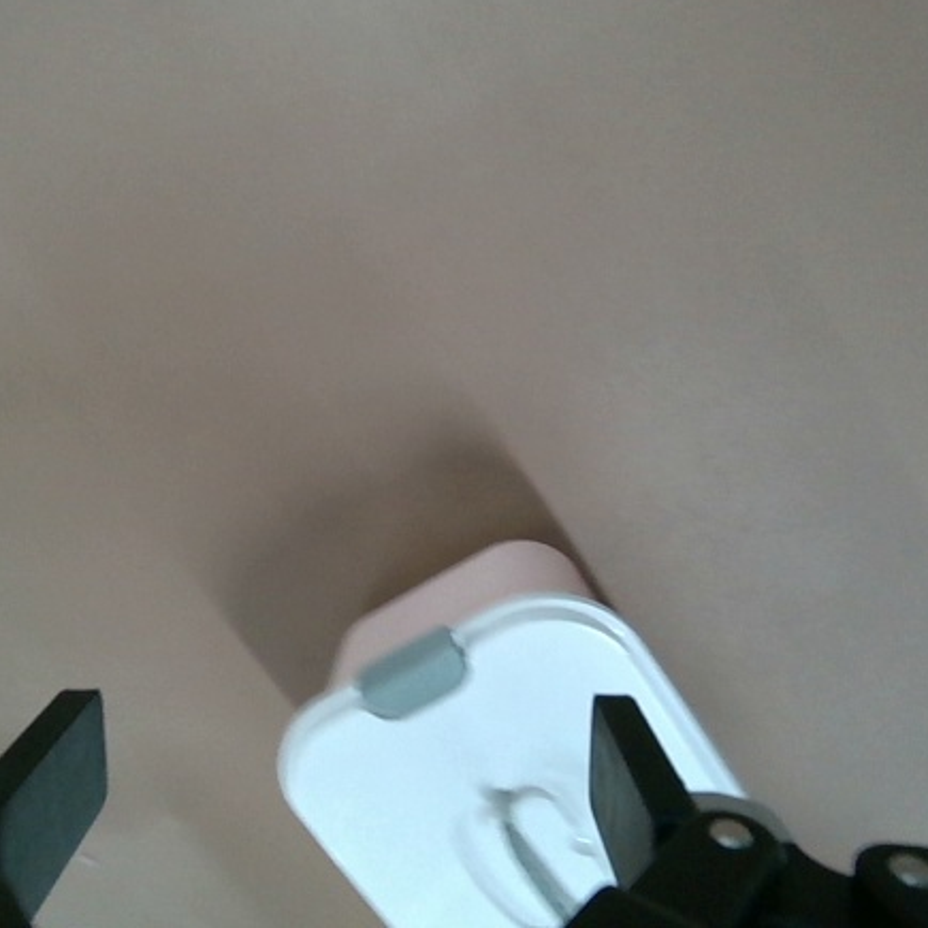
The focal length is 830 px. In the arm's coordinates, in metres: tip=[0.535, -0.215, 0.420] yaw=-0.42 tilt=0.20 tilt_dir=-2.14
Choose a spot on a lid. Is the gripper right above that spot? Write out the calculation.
Lid: at (432, 773)
Where the gripper would land: (400, 345)
Error right in the picture ≈ 0.018 m
Error up in the picture ≈ -0.231 m
Picture right, in the arm's axes = (cos(yaw), sin(yaw)) = (cos(-0.42), sin(-0.42)) = (0.913, -0.408)
Picture up, in the arm's axes = (-sin(yaw), cos(yaw)) = (0.408, 0.913)
Move = error right × picture right + error up × picture up = 0.018 × (0.913, -0.408) + (-0.231) × (0.408, 0.913) = (-0.078, -0.218) m
Target = tip + move = (0.535, -0.215) + (-0.078, -0.218) = (0.457, -0.433) m
Length of the move = √((-0.078)² + (-0.218)²) = 0.232 m
Lined up (within 0.02 m)? 0.232 ≥ 0.02, so no
